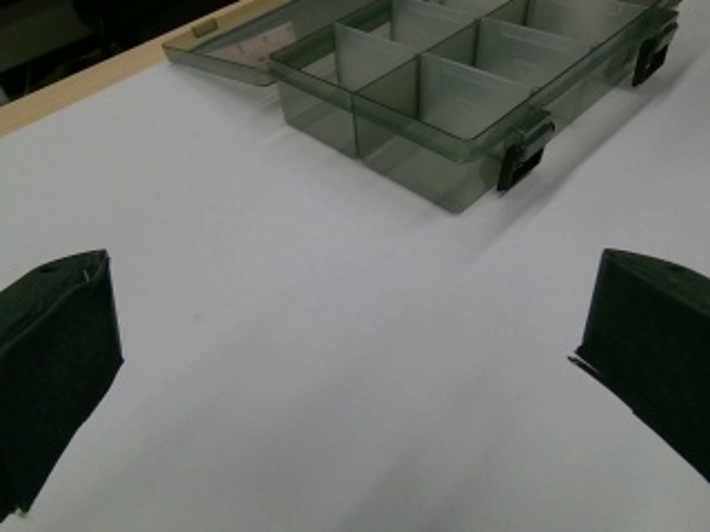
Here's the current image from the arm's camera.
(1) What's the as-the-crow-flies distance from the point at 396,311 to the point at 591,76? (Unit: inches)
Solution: roughly 6.2 inches
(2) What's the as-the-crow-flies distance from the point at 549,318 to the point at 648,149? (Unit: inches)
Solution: roughly 4.7 inches
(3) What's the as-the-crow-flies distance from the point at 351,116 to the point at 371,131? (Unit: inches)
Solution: roughly 0.5 inches
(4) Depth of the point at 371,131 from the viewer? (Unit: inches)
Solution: roughly 9.1 inches
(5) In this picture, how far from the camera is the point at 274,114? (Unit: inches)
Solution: roughly 11.5 inches
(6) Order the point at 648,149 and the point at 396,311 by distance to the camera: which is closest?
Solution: the point at 396,311
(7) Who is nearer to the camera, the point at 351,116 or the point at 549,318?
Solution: the point at 549,318
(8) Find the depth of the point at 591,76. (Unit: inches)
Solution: roughly 9.5 inches
